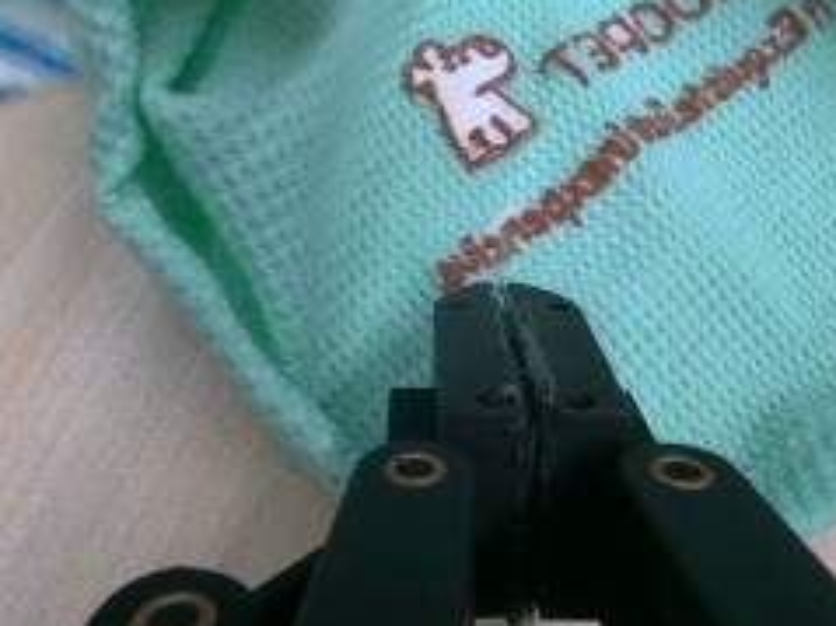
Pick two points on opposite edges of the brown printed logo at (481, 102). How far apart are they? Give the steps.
Actual size ≈ 2.0 cm
Endpoints: (434, 42), (517, 146)
Size in pixels = √((517 − 434)² + (146 − 42)²) = 133 px
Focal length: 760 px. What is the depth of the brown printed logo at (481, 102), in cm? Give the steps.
Distance from the camera = focal length × actual size ÷ size in pixels = 760 × 2.0 ÷ 133 = 11.4 cm
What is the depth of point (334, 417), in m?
0.096
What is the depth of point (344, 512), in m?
0.063
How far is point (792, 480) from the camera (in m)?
0.112
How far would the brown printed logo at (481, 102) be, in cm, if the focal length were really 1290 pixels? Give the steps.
Distance from the camera = focal length × actual size ÷ size in pixels = 1290 × 2.0 ÷ 133 = 19.4 cm
